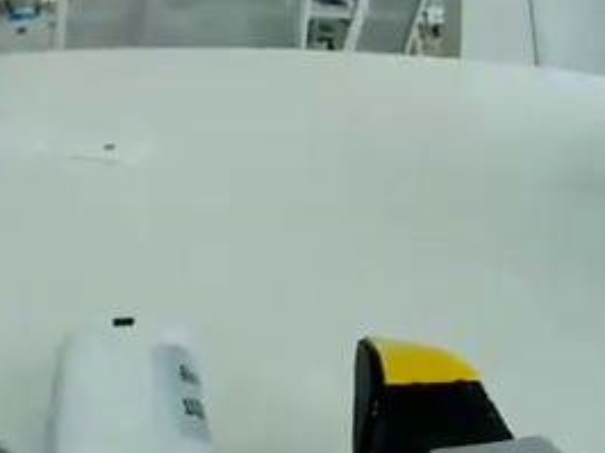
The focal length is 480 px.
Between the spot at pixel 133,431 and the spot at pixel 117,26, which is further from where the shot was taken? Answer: the spot at pixel 117,26
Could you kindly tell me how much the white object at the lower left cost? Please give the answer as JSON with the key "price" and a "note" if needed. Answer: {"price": null, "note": "The photo cannot show what the object cost, so I can't tell."}
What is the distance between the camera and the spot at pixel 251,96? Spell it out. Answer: five hundred millimetres
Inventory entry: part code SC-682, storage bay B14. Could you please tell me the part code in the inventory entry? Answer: The part code is SC-682.
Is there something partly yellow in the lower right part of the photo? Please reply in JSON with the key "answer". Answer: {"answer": "yes"}
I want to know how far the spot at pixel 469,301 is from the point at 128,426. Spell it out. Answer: one hundred forty-nine millimetres
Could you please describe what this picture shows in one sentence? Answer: A broad, pale surface fills most of the view, with a white object bearing dark markings at the lower left, a black and yellow object at the lower right, and a blurry background along the top.
